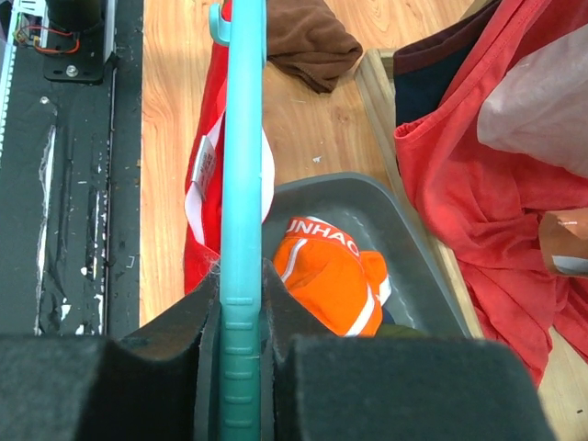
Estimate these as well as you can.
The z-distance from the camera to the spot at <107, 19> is 52.2 centimetres.
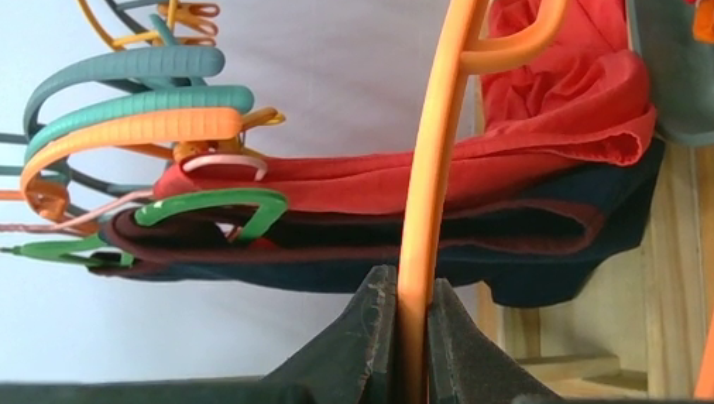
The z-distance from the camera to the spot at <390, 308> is 11.5 centimetres.
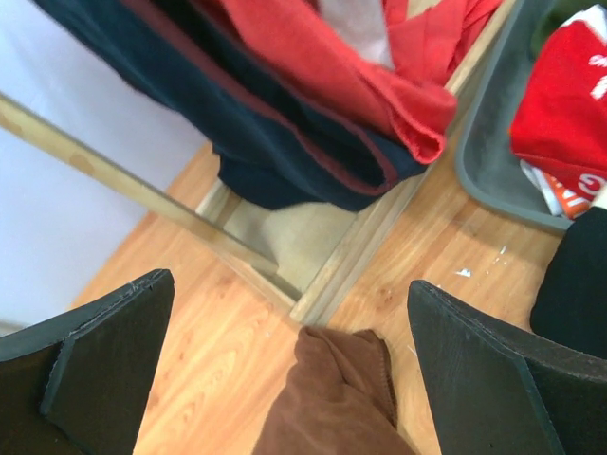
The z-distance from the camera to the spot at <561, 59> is 34.2 centimetres.
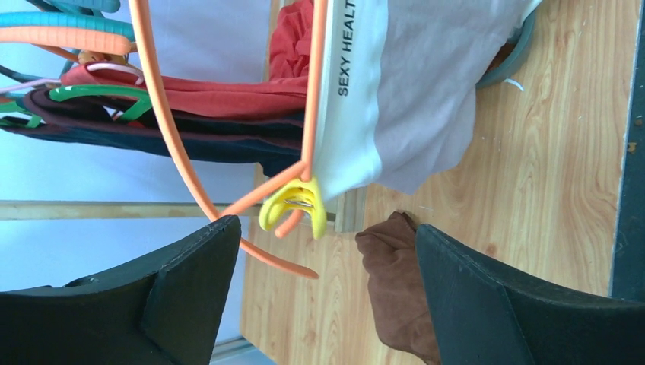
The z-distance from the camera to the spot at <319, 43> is 18.4 centimetres.
